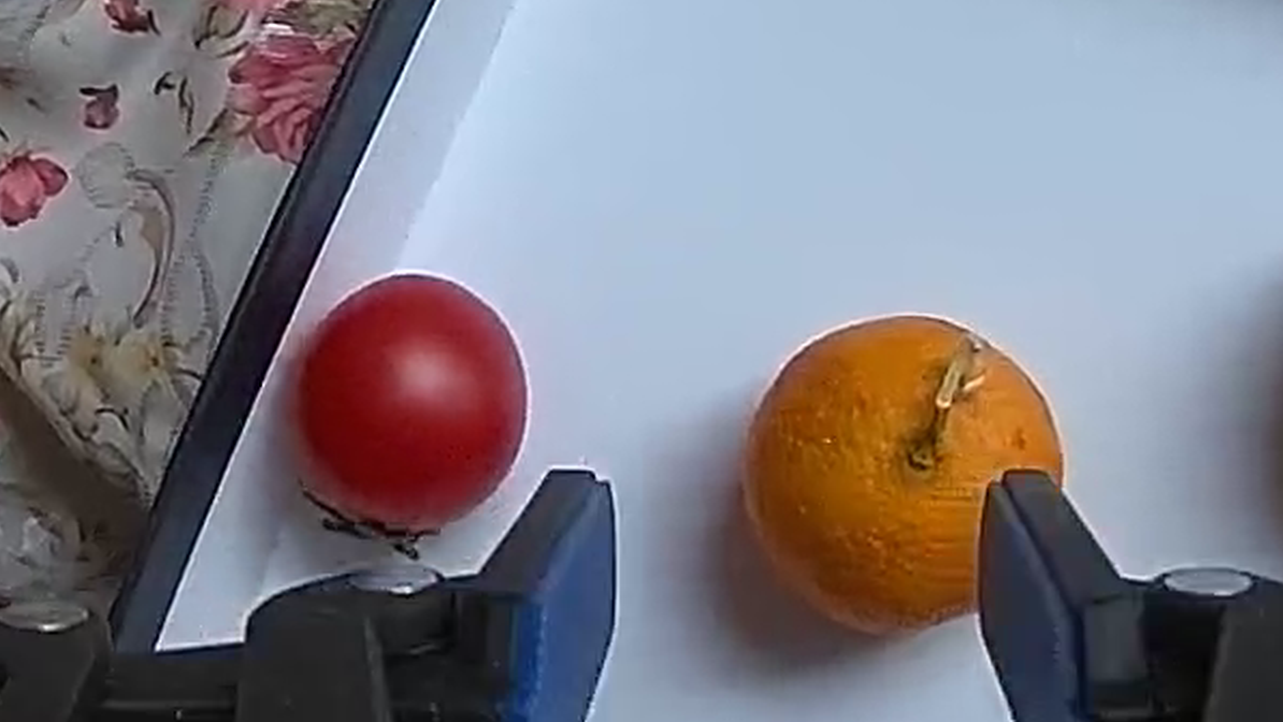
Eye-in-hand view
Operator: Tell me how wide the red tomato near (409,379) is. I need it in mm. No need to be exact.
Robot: Just about 32 mm.
